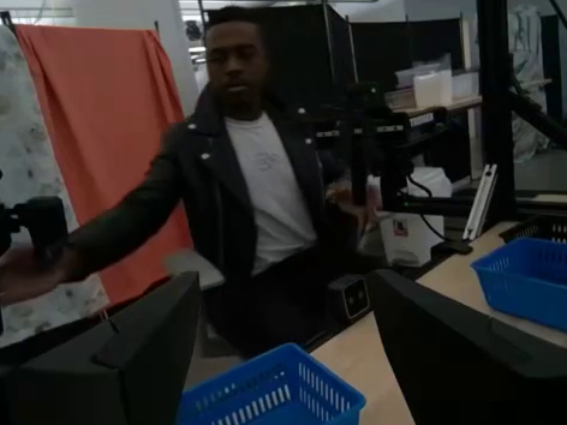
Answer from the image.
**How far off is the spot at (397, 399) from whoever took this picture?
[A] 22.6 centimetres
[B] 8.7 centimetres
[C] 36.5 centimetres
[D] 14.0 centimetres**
C

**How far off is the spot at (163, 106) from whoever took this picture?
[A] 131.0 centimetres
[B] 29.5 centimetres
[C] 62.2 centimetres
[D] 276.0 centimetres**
A

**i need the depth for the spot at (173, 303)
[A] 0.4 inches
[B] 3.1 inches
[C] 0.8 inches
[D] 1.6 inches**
B

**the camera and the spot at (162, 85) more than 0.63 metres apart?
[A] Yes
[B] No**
A

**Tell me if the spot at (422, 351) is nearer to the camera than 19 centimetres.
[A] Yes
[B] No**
A

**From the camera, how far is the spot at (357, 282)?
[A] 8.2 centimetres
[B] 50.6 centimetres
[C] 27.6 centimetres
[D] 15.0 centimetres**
B

